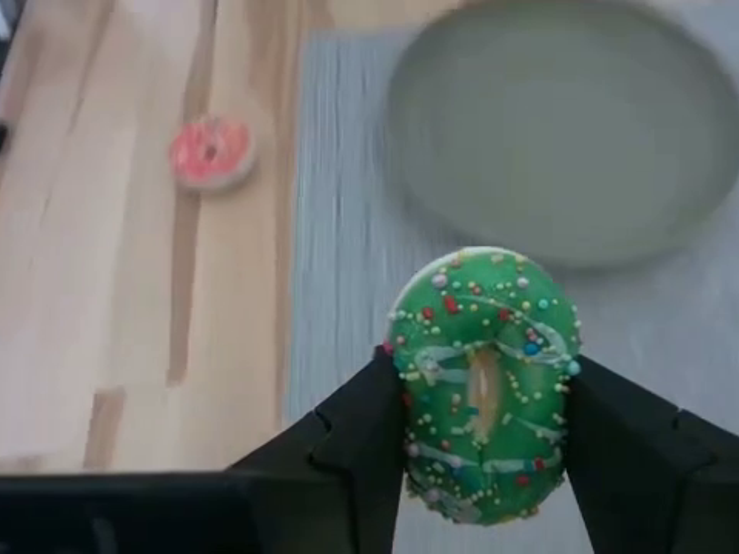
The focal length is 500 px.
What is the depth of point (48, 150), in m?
0.303
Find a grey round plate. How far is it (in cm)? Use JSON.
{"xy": [568, 114], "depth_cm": 29.8}
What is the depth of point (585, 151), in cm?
28.6
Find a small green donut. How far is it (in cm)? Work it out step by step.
Position in the image: (482, 340)
Endpoints: (482, 248), (482, 523)
Apparent size = 523 - 248 = 275 px
Physical size ≈ 5.1 cm
Depth = focal length × physical size / apparent size = 500 × 5.1 / 275 = 9.3 cm
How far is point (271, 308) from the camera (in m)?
0.254
